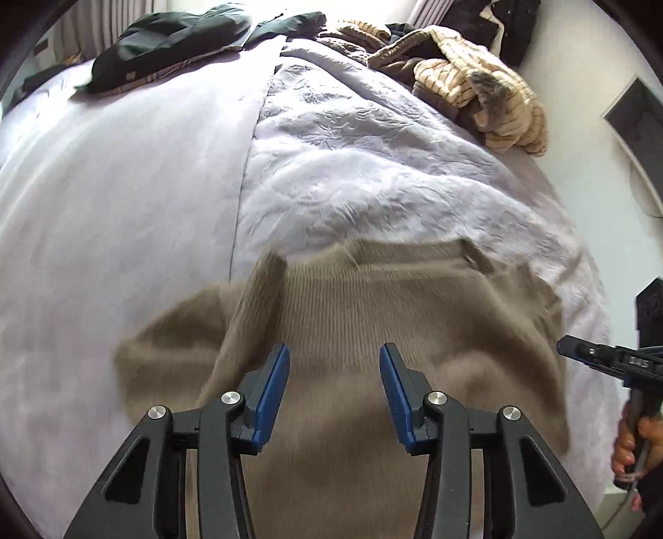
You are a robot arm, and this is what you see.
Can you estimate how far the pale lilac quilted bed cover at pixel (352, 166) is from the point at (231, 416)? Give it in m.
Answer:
Roughly 0.286m.
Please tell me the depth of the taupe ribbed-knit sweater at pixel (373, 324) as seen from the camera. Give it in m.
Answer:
Roughly 0.206m.
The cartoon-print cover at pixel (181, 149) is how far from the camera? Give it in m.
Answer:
Not in the image.
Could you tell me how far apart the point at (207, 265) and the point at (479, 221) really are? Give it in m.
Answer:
Roughly 0.320m.
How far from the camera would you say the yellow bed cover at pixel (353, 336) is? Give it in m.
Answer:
Yellow bed cover not visible.
